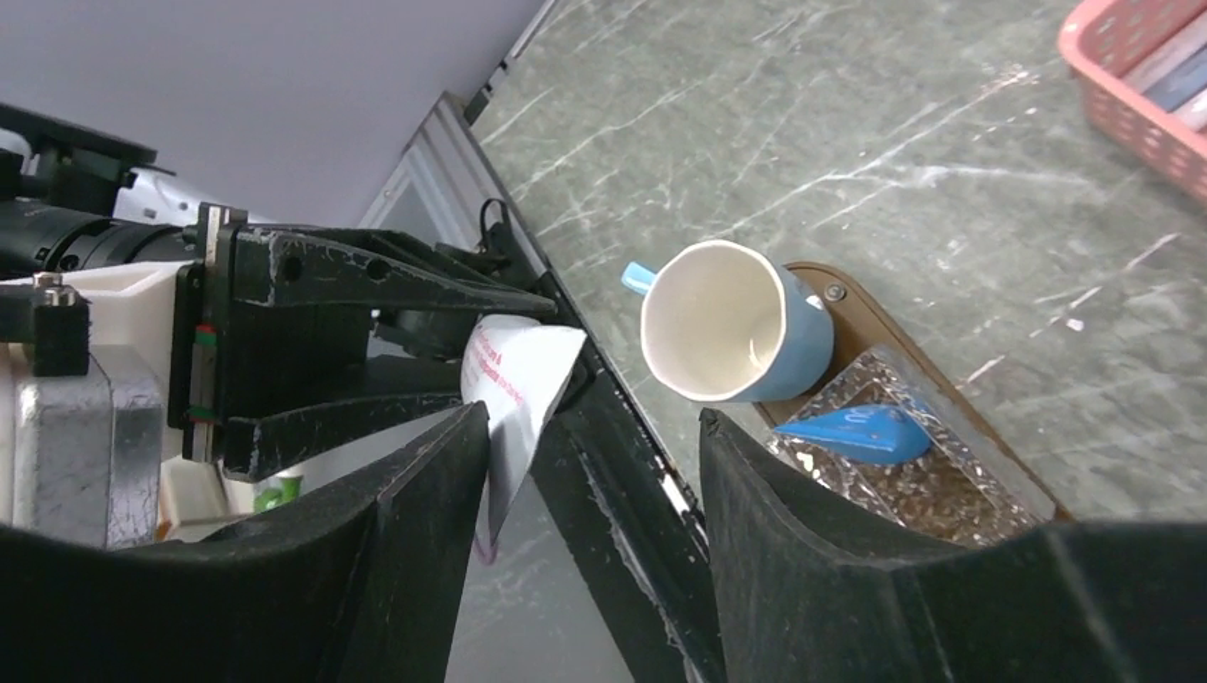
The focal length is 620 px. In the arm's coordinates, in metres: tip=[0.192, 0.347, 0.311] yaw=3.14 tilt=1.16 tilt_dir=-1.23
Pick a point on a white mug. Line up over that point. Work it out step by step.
White mug: pixel (735, 319)
Spot straight below the gripper: (801, 429)
Offset right in the picture ≈ -0.076 m
Offset up in the picture ≈ 0.072 m
Picture right, in the arm's axes = (cos(yaw), sin(yaw)) = (cos(3.14), sin(3.14)) = (-1.000, 0.002)
Picture up, in the arm's axes = (-sin(yaw), cos(yaw)) = (-0.002, -1.000)
Move = offset right * picture right + offset up * picture up = -0.076 * (-1.000, 0.002) + 0.072 * (-0.002, -1.000) = (0.076, -0.072) m
Target = tip + move = (0.192, 0.347) + (0.076, -0.072) = (0.268, 0.275) m
Distance to move = sqrt(0.076^2 + (-0.072)^2) = 0.105 m
Lined up already (within 0.02 m)? 0.105 >= 0.02, so no
